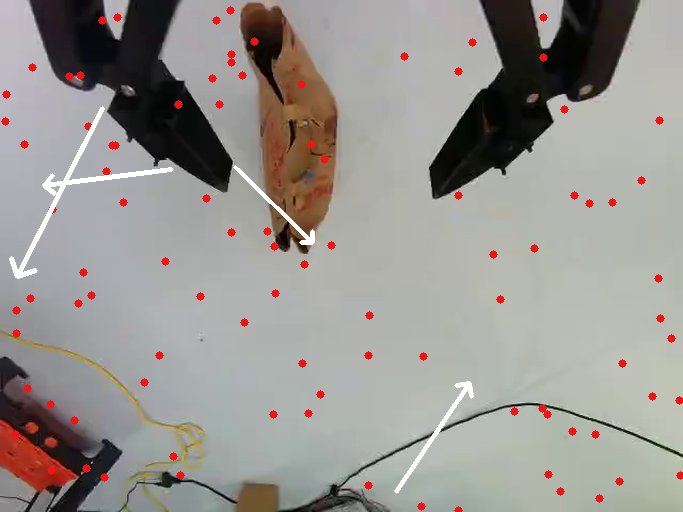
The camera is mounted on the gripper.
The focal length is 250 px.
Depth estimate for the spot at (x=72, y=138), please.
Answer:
70.9 cm
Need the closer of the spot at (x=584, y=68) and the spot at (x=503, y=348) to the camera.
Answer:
the spot at (x=584, y=68)
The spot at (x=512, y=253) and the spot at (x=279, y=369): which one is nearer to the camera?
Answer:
the spot at (x=512, y=253)
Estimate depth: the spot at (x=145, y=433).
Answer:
121.8 cm
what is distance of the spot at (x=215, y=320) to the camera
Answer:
95.5 cm
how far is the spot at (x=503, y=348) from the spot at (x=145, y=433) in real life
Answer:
169.0 cm
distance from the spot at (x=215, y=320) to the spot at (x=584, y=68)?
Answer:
107.5 cm
